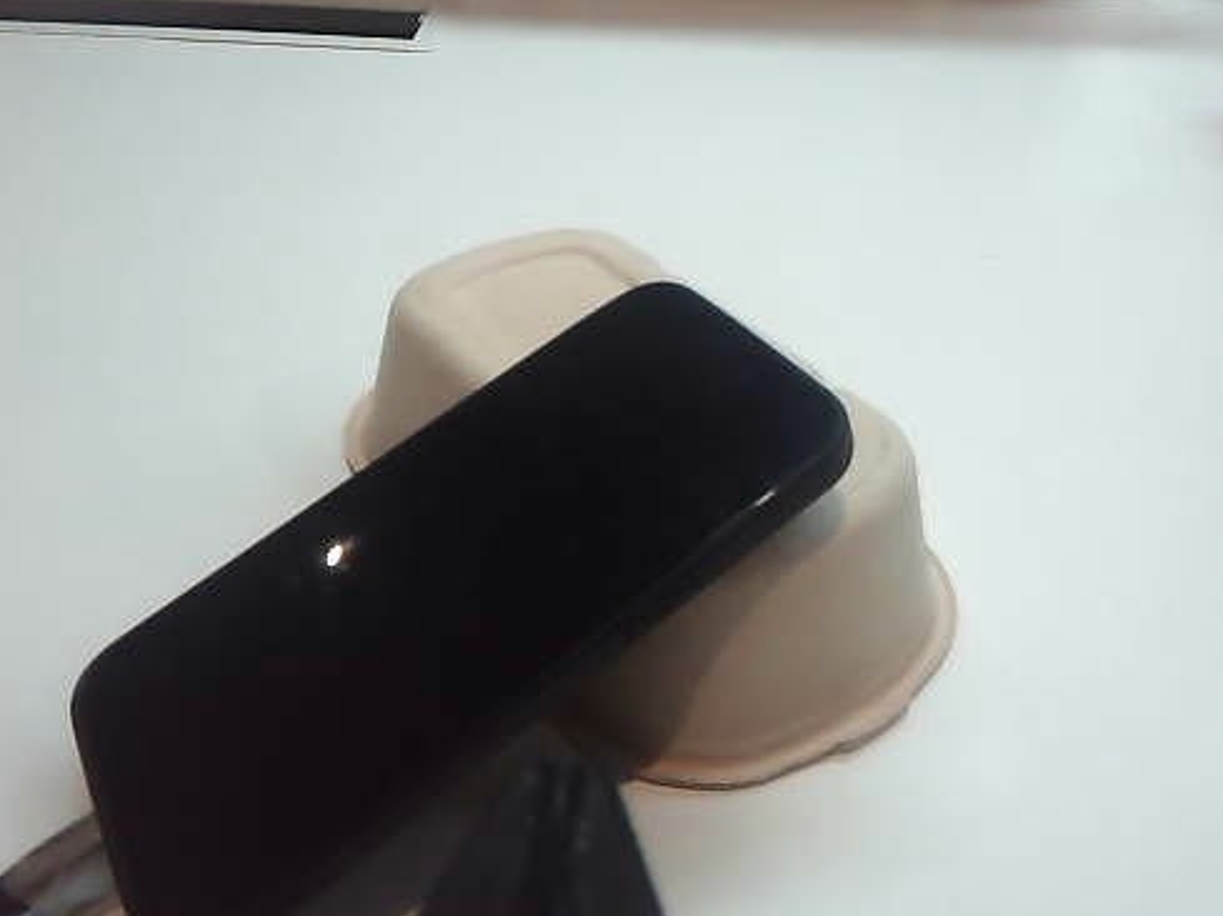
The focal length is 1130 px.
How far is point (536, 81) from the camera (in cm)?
58.7
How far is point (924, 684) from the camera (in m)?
0.271
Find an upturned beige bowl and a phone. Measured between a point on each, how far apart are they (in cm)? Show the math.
Upturned beige bowl: at (834, 604), depth ≈ 24.9 cm
Phone: at (461, 604), depth ≈ 22.3 cm
Gap in the image plane ≈ 7.7 cm
Depth gap = 24.9 - 22.3 = 2.6 cm
Straight-line distance = √(gap in the image plane² + depth gap²) = √(7.7² + 2.6²) = 8.1 cm
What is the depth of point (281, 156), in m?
0.501
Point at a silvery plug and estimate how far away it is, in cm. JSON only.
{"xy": [48, 889], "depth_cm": 20.9}
